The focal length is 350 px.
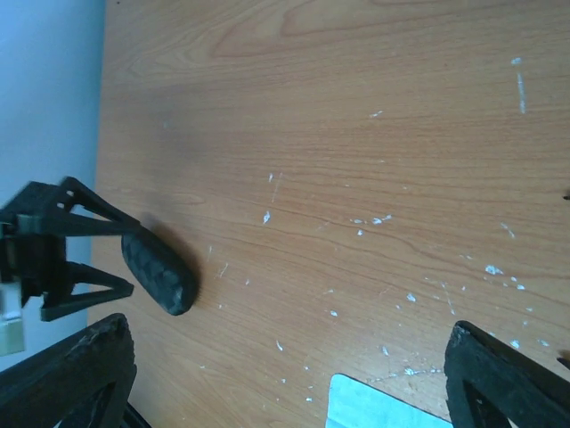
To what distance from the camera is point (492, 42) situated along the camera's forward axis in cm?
21.1

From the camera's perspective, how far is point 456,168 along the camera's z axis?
22.5 centimetres

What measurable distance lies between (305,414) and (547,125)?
0.931 ft

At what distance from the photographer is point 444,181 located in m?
0.229

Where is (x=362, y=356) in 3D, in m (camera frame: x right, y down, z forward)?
(0.060, 0.111, 0.269)

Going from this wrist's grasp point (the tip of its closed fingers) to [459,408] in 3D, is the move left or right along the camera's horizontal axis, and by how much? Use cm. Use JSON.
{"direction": "right", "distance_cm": 4.3}

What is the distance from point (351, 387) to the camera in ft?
0.899

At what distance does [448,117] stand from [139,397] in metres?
0.534

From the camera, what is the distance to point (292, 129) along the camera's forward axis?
1.035 ft

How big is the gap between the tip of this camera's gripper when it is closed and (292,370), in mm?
245

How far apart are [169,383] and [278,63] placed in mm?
407

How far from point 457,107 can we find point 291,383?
0.263 m

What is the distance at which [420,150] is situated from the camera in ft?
0.788

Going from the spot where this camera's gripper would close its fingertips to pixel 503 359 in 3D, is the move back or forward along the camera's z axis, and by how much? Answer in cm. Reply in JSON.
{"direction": "back", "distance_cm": 2.5}

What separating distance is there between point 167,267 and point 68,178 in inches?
5.41

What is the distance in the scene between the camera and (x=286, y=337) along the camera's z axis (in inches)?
12.57

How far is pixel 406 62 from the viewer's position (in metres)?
0.246

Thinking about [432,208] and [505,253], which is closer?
[505,253]

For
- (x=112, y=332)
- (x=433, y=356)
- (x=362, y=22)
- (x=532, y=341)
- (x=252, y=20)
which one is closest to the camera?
(x=112, y=332)

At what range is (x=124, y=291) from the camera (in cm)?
34.7

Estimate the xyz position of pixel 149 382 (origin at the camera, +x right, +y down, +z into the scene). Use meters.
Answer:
(-0.189, 0.237, 0.482)

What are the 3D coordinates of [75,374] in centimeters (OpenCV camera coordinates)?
(-4.3, 3.3, 7.1)

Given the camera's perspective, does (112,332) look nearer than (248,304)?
Yes

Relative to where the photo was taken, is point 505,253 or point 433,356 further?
point 433,356

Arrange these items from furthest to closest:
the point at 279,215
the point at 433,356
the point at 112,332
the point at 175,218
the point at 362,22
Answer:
the point at 175,218 > the point at 279,215 > the point at 362,22 > the point at 433,356 > the point at 112,332

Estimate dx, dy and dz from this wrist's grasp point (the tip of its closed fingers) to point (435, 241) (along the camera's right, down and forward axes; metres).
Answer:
(0.100, -0.013, 0.138)

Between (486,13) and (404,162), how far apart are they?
0.335ft
